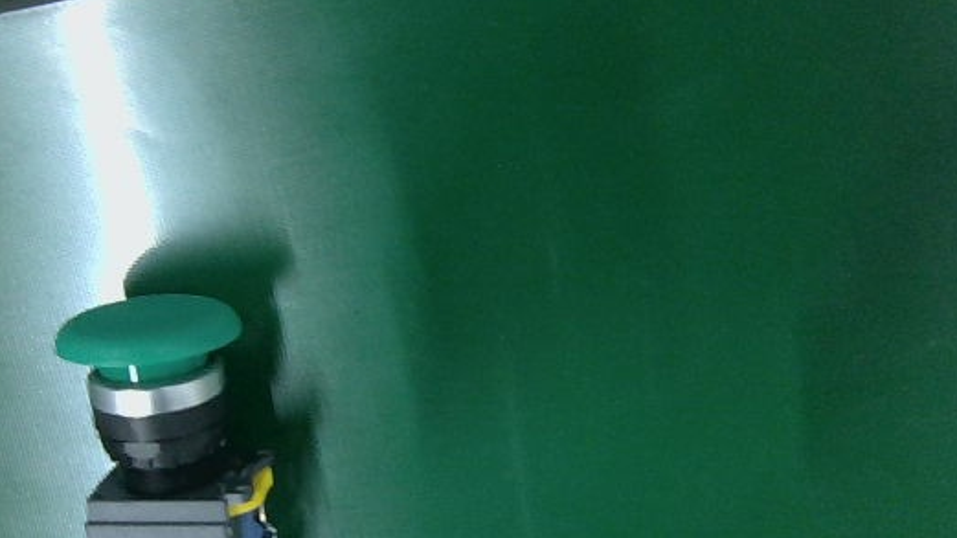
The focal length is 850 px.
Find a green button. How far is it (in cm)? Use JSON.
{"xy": [149, 338], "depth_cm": 16.9}
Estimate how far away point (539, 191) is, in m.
0.180
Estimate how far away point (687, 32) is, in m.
0.167
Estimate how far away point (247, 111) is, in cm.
18.0
